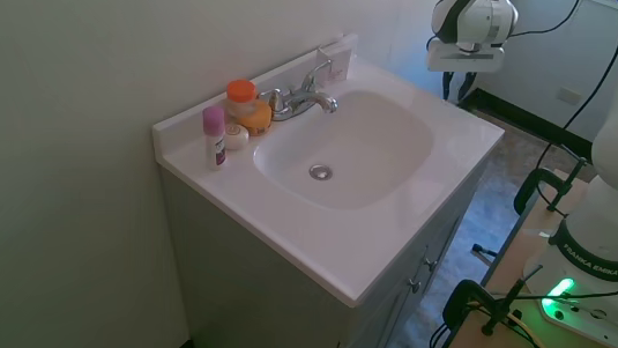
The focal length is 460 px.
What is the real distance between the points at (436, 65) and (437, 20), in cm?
19.3
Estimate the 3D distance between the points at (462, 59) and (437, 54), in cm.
6.9
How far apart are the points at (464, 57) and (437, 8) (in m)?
0.207
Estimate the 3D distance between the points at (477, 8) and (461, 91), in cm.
30.4
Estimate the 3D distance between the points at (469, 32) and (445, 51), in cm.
16.5
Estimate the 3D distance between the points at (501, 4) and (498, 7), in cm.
1.3
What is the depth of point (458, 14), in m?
0.927
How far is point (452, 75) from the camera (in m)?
1.194
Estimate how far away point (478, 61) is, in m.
1.162
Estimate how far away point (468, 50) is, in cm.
112.4
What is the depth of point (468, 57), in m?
1.153
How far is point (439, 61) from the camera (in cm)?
115.5
